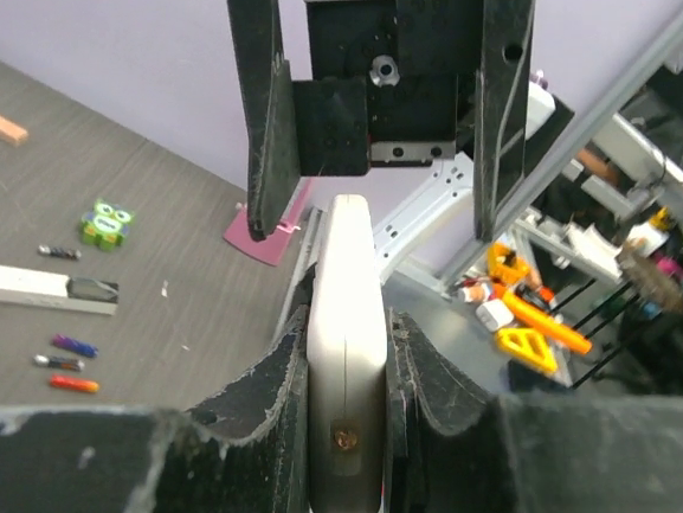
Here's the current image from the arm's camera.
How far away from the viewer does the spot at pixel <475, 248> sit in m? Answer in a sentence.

The distance from the camera to the spot at pixel <475, 248> is 0.943 m.

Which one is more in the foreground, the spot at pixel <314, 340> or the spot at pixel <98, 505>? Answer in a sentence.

Of the two, the spot at pixel <314, 340> and the spot at pixel <98, 505>, the one nearest the camera is the spot at pixel <98, 505>.

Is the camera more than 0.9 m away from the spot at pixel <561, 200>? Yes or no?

yes

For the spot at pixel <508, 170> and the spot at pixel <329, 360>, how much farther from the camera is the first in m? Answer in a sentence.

The depth gap between the spot at pixel <329, 360> and the farther spot at pixel <508, 170> is 0.131 m.

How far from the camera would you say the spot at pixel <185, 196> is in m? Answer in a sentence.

From the viewpoint of this photo, the spot at pixel <185, 196> is 0.806 m away.

